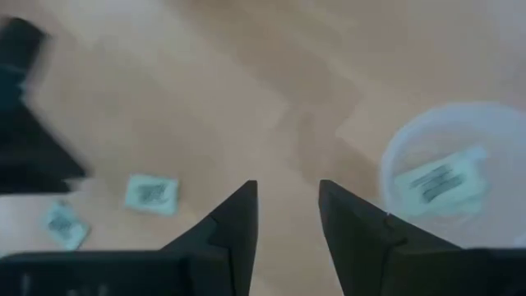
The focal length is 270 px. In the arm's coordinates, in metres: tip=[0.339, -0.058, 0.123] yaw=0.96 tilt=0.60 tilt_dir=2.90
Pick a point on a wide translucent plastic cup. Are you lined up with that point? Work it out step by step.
Wide translucent plastic cup: at (493, 131)
Where the gripper would land if lowered straight down: (310, 198)
Gap right in the picture ≈ 0.148 m
Gap up in the picture ≈ 0.052 m
Picture right, in the arm's axes = (cos(yaw), sin(yaw)) = (cos(0.96), sin(0.96)) = (0.574, 0.819)
Picture up, in the arm's axes = (-sin(yaw), cos(yaw)) = (-0.819, 0.574)
Move = gap right * picture right + gap up * picture up = 0.148 * (0.574, 0.819) + 0.052 * (-0.819, 0.574) = (0.042, 0.151) m
Goal = tip + move = (0.339, -0.058) + (0.042, 0.151) = (0.381, 0.093) m
Length of the move = sqrt(0.042^2 + 0.151^2) = 0.157 m
Lined up (within 0.02 m)? 0.157 >= 0.02, so no
